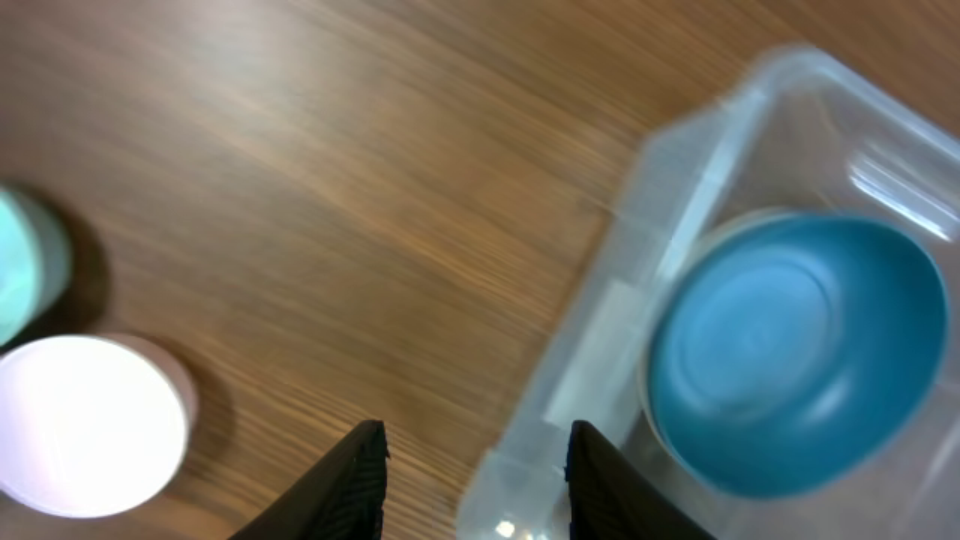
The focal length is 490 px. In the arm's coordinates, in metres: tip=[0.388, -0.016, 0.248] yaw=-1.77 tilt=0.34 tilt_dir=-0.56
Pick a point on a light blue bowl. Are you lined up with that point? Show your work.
Light blue bowl: pixel (35, 245)
Where the gripper would land: (434, 265)
Gap right in the image ≈ -0.230 m
Gap up in the image ≈ 0.020 m
Image right, in the arm's axes = (cos(yaw), sin(yaw)) = (cos(-1.77), sin(-1.77)) = (-0.198, -0.980)
Image up, in the arm's axes = (-sin(yaw), cos(yaw)) = (0.980, -0.198)
Move = gap right · image right + gap up · image up = -0.230 · (-0.198, -0.980) + 0.020 · (0.980, -0.198) = (0.065, 0.221) m
Target = tip + move = (0.388, -0.016) + (0.065, 0.221) = (0.453, 0.205) m
Length of the move = √(0.065² + 0.221²) = 0.230 m
Lined up (within 0.02 m)? 0.230 ≥ 0.02, so no
